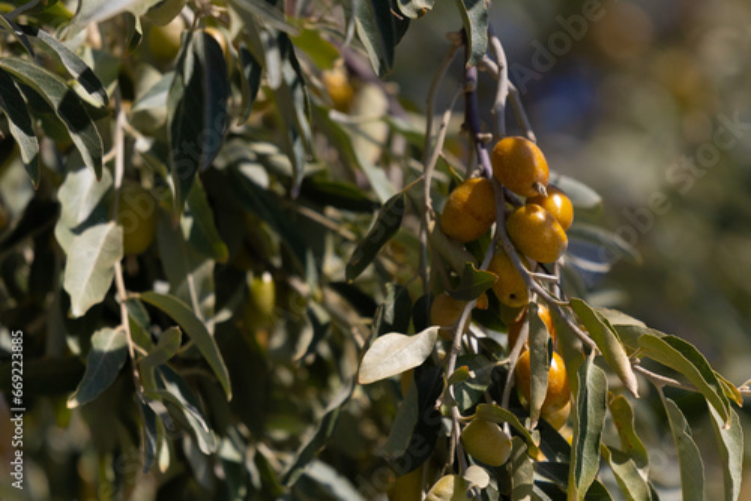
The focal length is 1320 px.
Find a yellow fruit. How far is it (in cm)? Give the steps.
Location: (553, 392)
Endpoints: (523, 353), (567, 417)
Size in the image = sqrt((567 - 523)**2 + (417 - 353)**2) = 78 px
True size ~ 1.8 cm
Distance = focal length * true size / size in the image = 1320 * 1.8 / 78 = 30.5 cm
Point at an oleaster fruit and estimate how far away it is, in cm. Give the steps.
Location: (469, 210)
Endpoints: (454, 239), (487, 179)
Size in the image = sqrt((487 - 454)**2 + (239 - 179)**2) = 68 px
True size ~ 1.6 cm
Distance = focal length * true size / size in the image = 1320 * 1.6 / 68 = 31.1 cm
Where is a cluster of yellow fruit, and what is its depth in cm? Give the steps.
Location: (521, 222)
Endpoints: (509, 137), (517, 306)
Size in the image = sqrt((517 - 509)**2 + (306 - 137)**2) = 169 px
True size ~ 4.0 cm
Distance = focal length * true size / size in the image = 1320 * 4.0 / 169 = 31.2 cm
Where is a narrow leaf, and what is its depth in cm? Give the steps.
Location: (197, 110)
Endpoints: (180, 209), (206, 33)
Size in the image = sqrt((206 - 180)**2 + (209 - 33)**2) = 178 px
True size ~ 4.6 cm
Distance = focal length * true size / size in the image = 1320 * 4.6 / 178 = 34.1 cm
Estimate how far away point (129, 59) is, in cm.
40.5
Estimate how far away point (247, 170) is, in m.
0.392
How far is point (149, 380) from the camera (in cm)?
33.6
